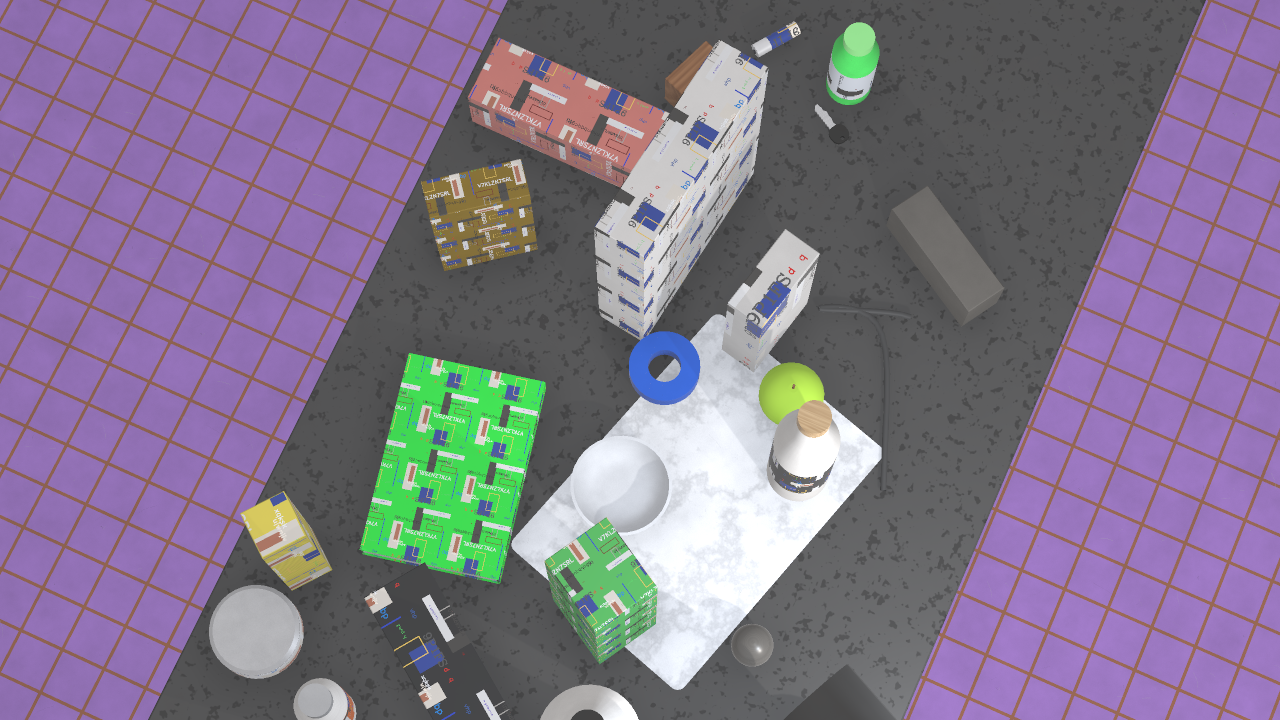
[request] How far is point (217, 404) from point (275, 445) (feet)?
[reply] 0.3 feet.
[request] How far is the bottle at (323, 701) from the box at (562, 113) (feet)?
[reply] 2.0 feet.
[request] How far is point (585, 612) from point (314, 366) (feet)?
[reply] 3.9 feet.
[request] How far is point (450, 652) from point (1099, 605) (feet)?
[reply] 4.1 feet.
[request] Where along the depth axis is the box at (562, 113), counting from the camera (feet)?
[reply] 7.5 feet.
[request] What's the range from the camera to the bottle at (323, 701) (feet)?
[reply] 6.9 feet.
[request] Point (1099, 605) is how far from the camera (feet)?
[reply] 10.0 feet.
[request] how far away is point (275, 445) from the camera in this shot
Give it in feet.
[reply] 10.1 feet.
